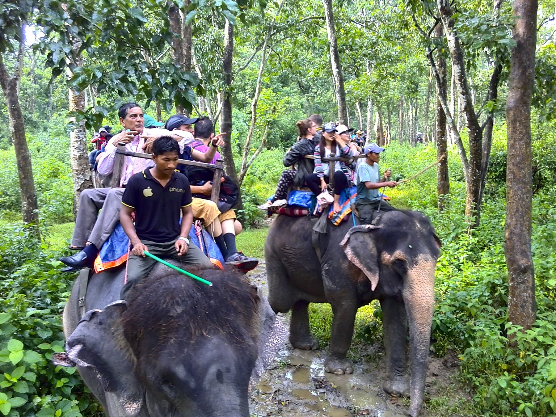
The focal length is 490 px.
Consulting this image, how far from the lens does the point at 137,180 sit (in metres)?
3.13

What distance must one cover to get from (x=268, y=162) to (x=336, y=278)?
54.6 feet

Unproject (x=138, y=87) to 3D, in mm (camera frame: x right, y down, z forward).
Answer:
(-1196, -1032, 4197)

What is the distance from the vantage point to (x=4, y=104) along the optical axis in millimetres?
23542

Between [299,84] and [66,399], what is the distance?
29.0m

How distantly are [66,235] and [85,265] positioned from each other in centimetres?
785

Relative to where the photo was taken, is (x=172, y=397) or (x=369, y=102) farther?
(x=369, y=102)

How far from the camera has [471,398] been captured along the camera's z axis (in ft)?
15.2

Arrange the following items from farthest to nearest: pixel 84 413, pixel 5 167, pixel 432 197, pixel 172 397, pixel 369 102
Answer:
1. pixel 369 102
2. pixel 5 167
3. pixel 432 197
4. pixel 84 413
5. pixel 172 397

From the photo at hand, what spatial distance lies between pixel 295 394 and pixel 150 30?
13.8ft

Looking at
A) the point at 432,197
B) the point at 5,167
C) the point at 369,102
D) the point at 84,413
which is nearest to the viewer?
the point at 84,413

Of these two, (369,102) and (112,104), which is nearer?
(112,104)

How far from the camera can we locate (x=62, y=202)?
547 inches

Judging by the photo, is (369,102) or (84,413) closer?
(84,413)

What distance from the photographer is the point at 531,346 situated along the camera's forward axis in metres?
4.39

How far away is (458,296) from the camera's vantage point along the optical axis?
5624 mm

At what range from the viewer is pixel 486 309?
17.8ft

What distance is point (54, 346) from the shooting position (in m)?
3.74

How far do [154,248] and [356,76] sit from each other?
449 inches

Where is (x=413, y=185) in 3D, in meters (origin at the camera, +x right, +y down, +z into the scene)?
(4.28, -0.74, 15.48)

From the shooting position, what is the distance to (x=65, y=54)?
3.55m

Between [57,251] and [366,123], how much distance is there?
42362 millimetres

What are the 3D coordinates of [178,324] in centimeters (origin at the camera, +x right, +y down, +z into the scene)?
(-42, 50, 210)
